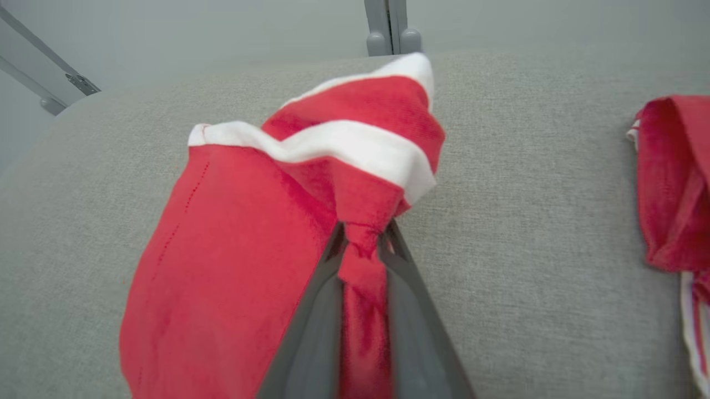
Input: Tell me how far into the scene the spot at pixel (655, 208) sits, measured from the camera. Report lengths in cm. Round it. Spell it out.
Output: Fourteen centimetres
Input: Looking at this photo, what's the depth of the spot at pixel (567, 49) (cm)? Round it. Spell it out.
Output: Twenty-four centimetres
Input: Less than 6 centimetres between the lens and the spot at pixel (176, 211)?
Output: No
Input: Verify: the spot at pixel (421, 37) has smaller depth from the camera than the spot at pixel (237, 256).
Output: No
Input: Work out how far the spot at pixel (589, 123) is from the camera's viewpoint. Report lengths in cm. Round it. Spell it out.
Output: Nineteen centimetres
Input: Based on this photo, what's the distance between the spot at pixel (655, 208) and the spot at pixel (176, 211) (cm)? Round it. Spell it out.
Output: Twenty-five centimetres
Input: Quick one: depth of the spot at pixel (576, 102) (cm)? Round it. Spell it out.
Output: Twenty centimetres
